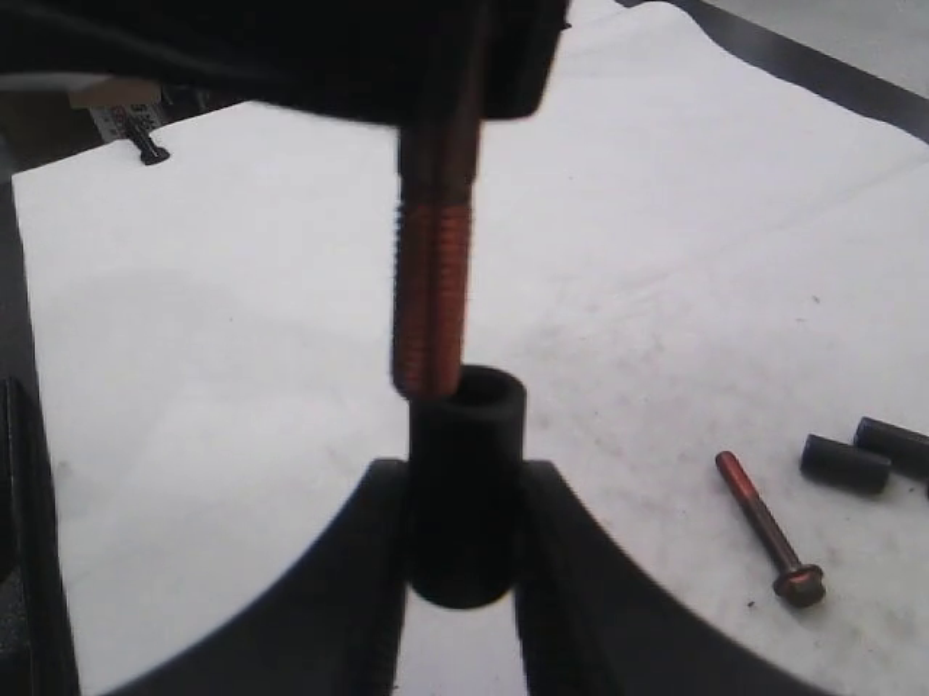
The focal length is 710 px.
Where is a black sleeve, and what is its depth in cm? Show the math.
Position in the image: (465, 480)
Opposite edges: (464, 609), (467, 366)
Apparent size = sqrt((467 - 464)**2 + (609 - 366)**2) = 243 px
Actual size ~ 3.7 cm
Depth = focal length * actual size / apparent size = 710 * 3.7 / 243 = 10.8 cm
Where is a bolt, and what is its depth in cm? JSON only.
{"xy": [768, 529], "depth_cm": 30.7}
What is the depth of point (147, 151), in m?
0.606
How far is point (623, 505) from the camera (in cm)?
33.2
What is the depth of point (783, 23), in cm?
69.7
